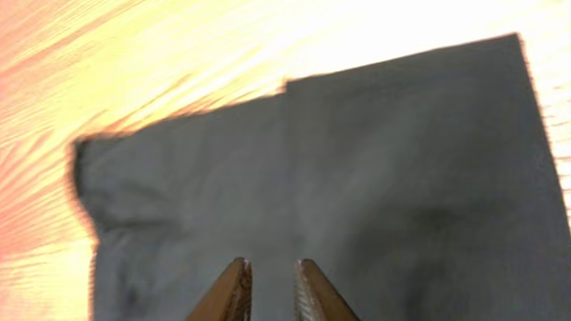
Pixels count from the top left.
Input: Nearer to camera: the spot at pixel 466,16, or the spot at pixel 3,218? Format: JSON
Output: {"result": "spot at pixel 466,16"}
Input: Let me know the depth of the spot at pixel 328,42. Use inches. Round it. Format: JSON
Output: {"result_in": 9}
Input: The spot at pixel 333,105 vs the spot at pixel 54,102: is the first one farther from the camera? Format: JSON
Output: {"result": false}
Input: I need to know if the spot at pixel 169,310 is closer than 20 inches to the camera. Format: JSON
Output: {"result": true}
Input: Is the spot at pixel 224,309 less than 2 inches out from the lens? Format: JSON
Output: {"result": false}
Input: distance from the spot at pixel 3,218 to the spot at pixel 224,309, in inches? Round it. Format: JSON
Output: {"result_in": 17}
